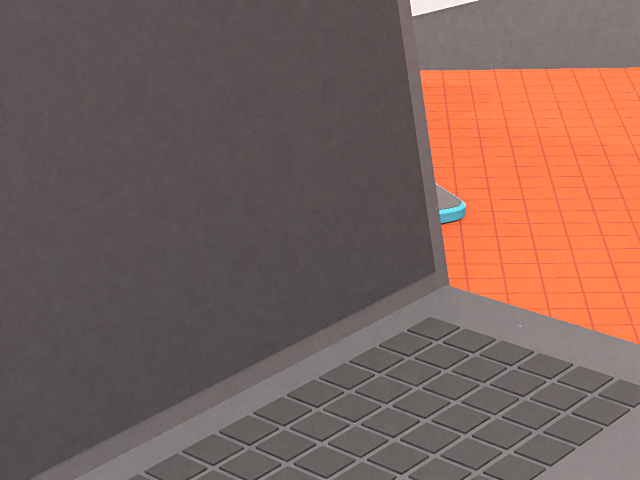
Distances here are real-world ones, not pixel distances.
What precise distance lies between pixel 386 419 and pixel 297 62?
148mm

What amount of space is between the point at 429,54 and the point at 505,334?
3324 millimetres

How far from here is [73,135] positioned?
558mm

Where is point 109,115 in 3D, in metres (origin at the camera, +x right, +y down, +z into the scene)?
(-0.076, -0.045, 0.570)

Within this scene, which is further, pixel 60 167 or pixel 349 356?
pixel 349 356

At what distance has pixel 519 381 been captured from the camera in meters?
0.63

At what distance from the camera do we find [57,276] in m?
0.56

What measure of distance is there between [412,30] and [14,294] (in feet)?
0.77

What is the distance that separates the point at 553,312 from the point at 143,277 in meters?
0.22

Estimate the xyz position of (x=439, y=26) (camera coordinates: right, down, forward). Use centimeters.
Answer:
(31.7, -56.6, 420.6)

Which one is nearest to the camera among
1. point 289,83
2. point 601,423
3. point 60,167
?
point 60,167

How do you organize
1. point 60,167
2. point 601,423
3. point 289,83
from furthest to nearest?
1. point 289,83
2. point 601,423
3. point 60,167

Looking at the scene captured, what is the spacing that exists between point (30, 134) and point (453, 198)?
337 mm

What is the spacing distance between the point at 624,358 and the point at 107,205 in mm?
223

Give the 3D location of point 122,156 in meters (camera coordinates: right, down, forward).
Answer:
(-0.072, -0.030, 0.575)

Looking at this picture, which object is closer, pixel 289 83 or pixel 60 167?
pixel 60 167

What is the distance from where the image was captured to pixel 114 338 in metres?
0.58

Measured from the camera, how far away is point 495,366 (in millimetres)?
642

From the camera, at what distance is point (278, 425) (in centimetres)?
60.3

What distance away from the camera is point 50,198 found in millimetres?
553

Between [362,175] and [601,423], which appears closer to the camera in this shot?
[601,423]

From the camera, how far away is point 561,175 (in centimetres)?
88.9

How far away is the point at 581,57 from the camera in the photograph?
3.89 meters
